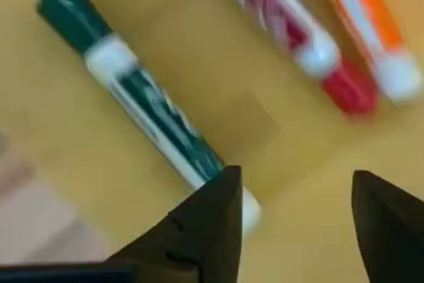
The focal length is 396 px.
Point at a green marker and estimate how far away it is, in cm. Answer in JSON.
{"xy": [136, 94], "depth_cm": 15.0}
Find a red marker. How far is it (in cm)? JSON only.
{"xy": [269, 10], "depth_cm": 14.8}
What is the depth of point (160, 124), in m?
0.153
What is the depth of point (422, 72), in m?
0.179
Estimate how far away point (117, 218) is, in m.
0.182
